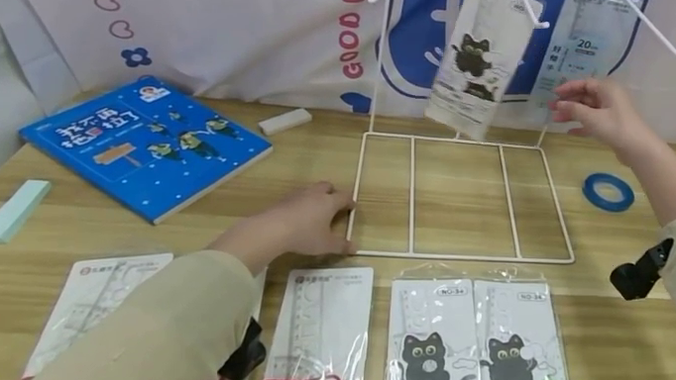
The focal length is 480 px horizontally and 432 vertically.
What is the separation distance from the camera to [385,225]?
21.60 inches

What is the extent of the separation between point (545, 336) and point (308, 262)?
252 mm

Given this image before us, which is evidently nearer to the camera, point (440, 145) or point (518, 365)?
point (518, 365)

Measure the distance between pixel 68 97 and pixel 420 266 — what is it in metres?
0.519

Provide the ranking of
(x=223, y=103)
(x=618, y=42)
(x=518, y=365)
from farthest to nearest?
(x=223, y=103)
(x=618, y=42)
(x=518, y=365)

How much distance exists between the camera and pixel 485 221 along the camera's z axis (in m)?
0.548

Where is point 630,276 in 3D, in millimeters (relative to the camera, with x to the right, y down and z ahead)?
(236, 84, 360)

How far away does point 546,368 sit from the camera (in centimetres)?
42.0

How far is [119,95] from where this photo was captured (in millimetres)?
686

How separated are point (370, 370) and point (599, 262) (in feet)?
0.917

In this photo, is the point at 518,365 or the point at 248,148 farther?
the point at 248,148

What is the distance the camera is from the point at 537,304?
1.549 feet

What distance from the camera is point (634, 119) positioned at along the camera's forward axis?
14.94 inches

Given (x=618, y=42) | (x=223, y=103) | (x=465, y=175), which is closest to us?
(x=618, y=42)

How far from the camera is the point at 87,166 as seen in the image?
607 millimetres

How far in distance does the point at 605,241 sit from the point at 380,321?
0.285 meters

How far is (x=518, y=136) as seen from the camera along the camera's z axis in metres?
0.659

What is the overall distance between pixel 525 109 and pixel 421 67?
15.5cm

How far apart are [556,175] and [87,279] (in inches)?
20.45

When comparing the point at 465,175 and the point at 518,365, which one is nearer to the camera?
the point at 518,365

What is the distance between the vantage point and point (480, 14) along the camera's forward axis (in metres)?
0.450

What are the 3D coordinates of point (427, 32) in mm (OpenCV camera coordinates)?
(109, -222, 582)

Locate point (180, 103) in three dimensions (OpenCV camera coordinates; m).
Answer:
(-0.194, -0.125, 0.674)
